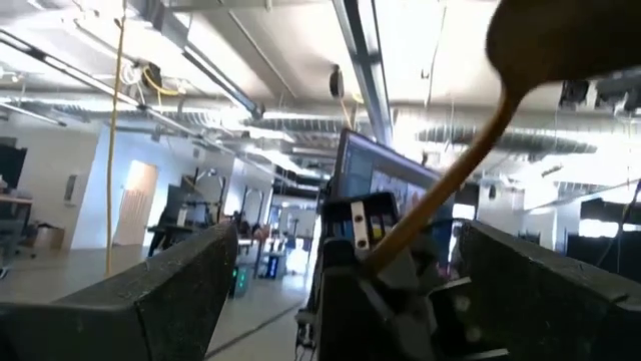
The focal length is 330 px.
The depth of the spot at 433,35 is 2.78 m.
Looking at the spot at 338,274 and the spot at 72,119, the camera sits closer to the spot at 338,274.
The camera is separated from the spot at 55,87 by 4.68 m.
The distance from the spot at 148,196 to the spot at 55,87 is 2.01 m.
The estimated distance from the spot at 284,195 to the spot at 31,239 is 3.91 m.
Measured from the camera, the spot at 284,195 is 5.37 m away.
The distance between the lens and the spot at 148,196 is 5.33 m.
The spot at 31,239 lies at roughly 4.90 m from the camera.
